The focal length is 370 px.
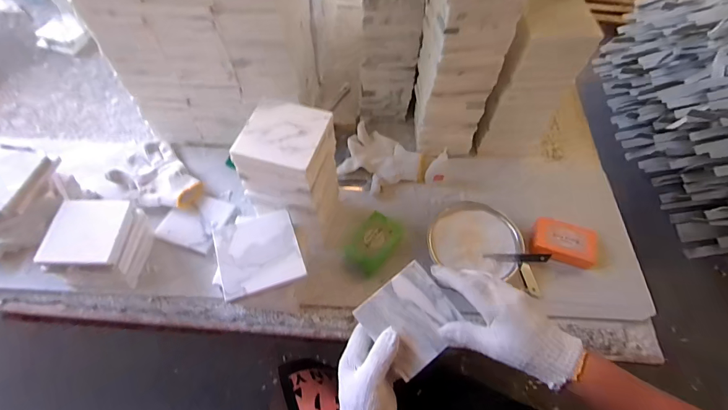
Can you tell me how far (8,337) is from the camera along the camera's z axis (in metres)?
1.50

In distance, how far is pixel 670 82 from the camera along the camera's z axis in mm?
1601

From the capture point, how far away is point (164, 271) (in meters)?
0.61

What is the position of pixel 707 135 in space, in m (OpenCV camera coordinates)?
(1.371, -0.276, 1.493)

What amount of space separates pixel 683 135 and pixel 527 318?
161.1 cm

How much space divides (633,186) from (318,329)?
5.865ft

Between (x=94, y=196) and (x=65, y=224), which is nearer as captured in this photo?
(x=65, y=224)

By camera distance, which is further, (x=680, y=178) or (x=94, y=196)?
(x=680, y=178)

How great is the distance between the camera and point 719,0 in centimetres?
142.7

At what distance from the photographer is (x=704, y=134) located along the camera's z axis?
1503 millimetres

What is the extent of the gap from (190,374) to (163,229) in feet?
2.94

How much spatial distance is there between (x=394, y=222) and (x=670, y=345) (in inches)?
60.19

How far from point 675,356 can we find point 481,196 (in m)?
1.38

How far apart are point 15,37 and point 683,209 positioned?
2.28 metres

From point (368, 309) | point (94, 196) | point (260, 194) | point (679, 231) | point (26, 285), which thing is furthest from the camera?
point (679, 231)

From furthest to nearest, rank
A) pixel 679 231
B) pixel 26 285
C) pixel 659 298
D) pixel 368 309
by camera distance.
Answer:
pixel 659 298, pixel 679 231, pixel 26 285, pixel 368 309

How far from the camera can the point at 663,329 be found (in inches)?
58.58

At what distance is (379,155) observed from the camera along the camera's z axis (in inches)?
28.17

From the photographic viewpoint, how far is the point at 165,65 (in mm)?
606

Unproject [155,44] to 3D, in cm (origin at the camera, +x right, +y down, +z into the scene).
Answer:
(-32.2, -24.8, 57.6)

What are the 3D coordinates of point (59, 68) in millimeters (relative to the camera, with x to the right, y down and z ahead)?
(-729, -327, 894)

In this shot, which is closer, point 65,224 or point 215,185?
point 65,224

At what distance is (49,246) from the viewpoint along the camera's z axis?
530 millimetres
